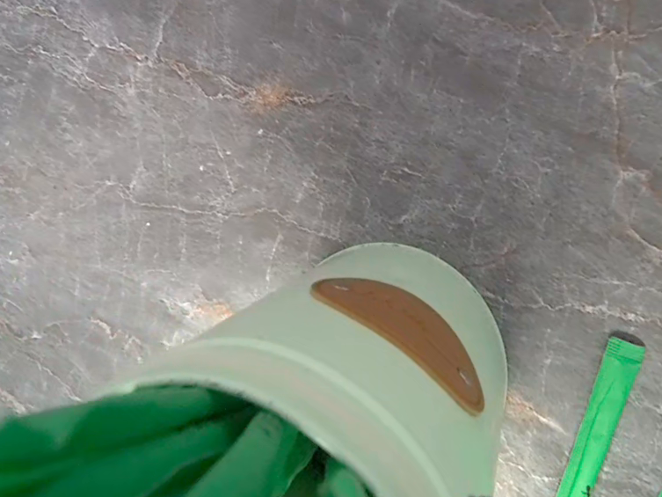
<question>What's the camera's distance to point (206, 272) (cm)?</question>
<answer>approx. 29.1 centimeters</answer>
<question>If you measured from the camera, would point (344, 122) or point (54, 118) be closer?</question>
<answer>point (344, 122)</answer>
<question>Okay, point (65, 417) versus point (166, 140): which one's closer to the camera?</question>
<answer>point (65, 417)</answer>
